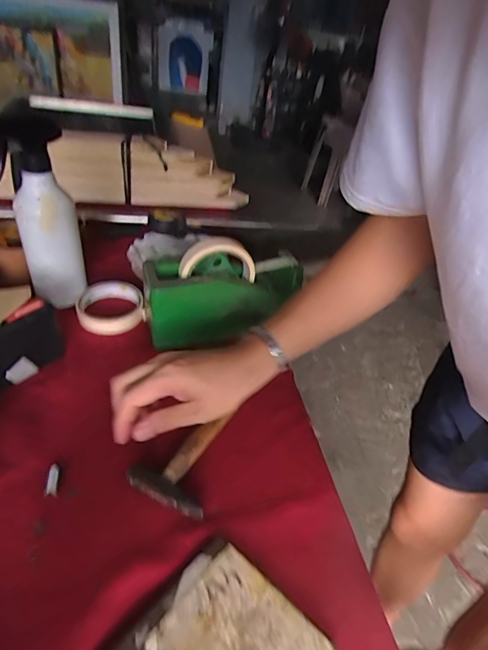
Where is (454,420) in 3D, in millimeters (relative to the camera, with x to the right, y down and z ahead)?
(265, 120, 507)

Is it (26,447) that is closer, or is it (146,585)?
(146,585)

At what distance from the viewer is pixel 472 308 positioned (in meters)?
0.286

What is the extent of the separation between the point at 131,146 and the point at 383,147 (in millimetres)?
587

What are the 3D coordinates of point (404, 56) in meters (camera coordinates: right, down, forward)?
(0.107, -0.179, 0.269)

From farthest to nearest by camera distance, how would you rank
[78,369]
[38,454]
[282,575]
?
[78,369] → [38,454] → [282,575]

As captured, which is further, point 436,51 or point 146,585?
point 146,585

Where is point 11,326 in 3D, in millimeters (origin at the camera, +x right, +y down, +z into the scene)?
(-237, 1, 410)

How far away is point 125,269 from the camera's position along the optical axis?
24.86 inches

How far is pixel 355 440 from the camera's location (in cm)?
136.6

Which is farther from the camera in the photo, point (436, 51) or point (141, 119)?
point (141, 119)

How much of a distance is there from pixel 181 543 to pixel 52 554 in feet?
0.329

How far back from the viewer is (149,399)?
0.350 metres

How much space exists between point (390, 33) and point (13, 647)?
484 millimetres

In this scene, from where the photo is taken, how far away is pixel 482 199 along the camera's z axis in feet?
0.825

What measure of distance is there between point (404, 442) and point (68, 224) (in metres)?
1.218

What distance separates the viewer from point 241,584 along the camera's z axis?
0.997 feet

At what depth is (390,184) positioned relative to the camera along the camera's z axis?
34.0 centimetres

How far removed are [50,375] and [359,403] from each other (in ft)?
3.947

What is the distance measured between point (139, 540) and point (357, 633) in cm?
17.8

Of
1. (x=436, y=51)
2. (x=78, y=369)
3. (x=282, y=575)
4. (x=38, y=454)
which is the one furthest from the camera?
(x=78, y=369)

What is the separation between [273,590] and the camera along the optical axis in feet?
0.998

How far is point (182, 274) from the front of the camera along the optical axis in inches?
19.24
